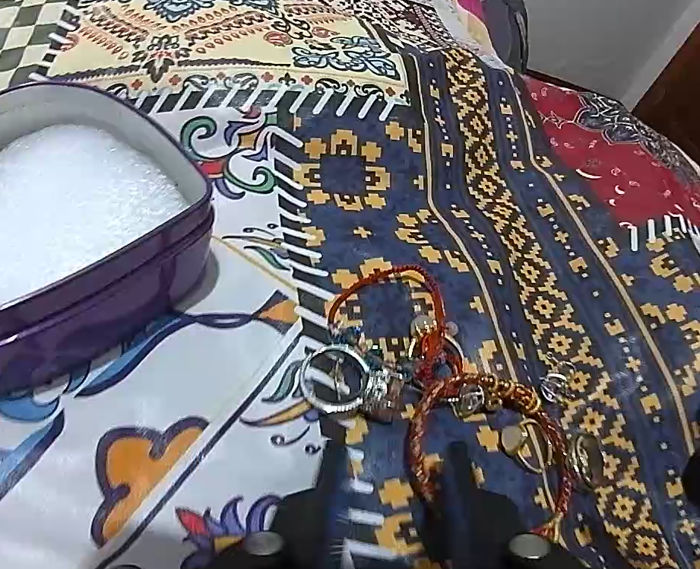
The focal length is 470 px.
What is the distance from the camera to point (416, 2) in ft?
1.802

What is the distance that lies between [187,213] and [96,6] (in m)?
0.170

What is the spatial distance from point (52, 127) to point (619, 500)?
0.777 ft

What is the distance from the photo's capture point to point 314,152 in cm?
19.1

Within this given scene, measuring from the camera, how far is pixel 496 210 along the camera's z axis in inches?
8.26

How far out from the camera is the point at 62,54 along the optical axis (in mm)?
169

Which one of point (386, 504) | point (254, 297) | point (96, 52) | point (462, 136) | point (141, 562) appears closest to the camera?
point (141, 562)

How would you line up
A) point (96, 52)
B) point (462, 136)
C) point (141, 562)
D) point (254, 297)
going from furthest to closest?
1. point (462, 136)
2. point (96, 52)
3. point (254, 297)
4. point (141, 562)

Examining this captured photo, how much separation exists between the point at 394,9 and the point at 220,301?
1.726ft

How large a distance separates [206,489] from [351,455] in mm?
40

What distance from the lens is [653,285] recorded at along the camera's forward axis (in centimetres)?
17.0

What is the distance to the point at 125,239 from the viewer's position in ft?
0.379

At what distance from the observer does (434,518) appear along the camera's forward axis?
0.362 ft

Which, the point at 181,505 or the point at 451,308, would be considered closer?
the point at 181,505

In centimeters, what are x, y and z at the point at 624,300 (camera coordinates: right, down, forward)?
(11.4, 0.4, 17.2)

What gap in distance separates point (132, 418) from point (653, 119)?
2.209m

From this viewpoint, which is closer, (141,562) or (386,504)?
(141,562)

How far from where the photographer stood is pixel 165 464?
103 millimetres

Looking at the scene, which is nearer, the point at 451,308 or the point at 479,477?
the point at 479,477

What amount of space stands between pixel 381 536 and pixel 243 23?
0.739ft

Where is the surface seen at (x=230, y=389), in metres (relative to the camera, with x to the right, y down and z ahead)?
(-0.033, 0.028, 0.122)

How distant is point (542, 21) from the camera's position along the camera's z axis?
148.2cm

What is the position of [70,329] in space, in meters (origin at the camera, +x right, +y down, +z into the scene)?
(-0.070, 0.009, 0.101)
